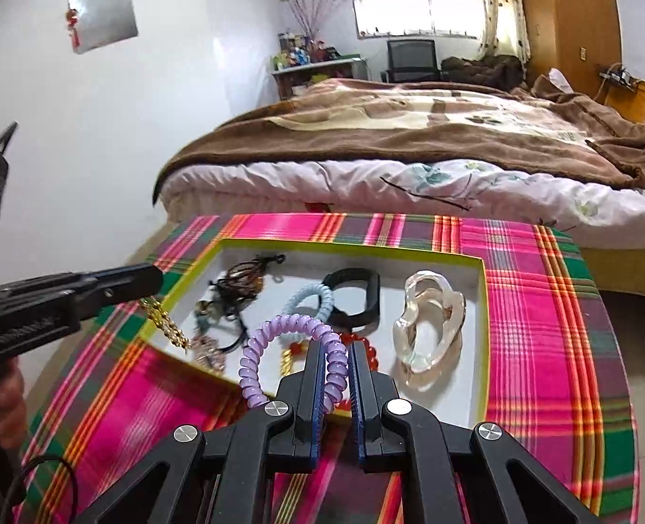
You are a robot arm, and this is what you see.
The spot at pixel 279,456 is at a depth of 62 mm.
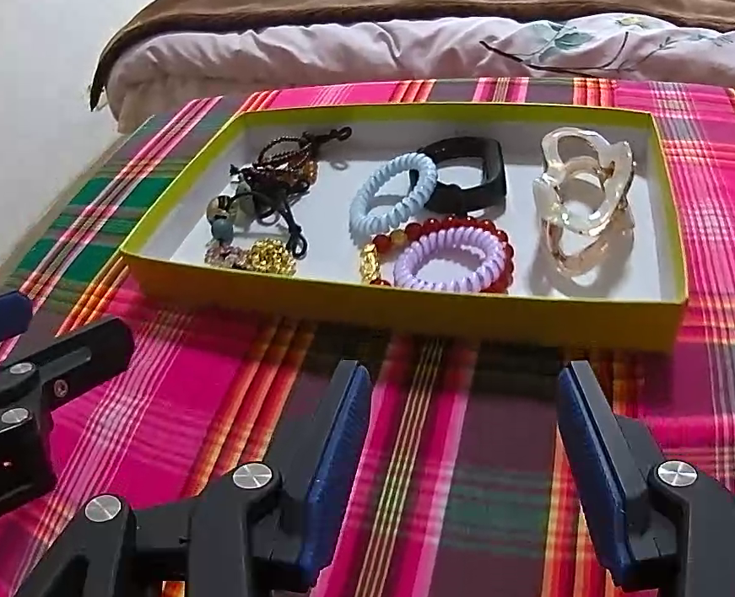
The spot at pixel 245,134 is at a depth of 359 mm.
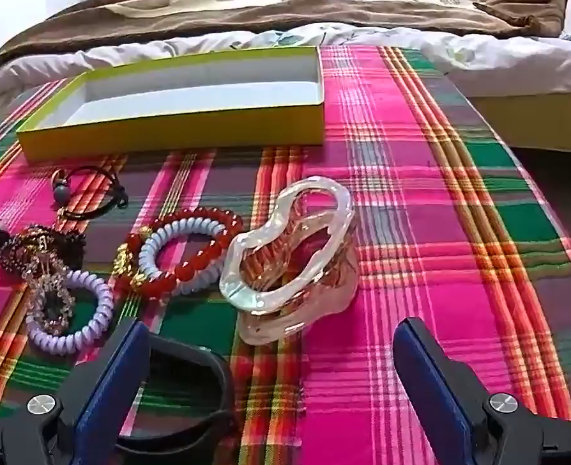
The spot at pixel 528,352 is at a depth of 154 mm.
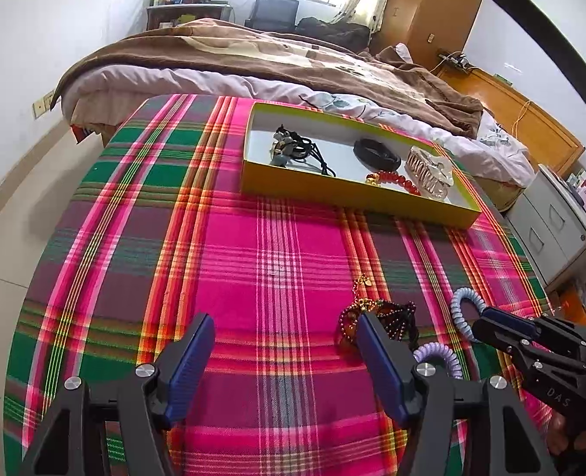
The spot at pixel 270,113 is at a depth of 316 mm.
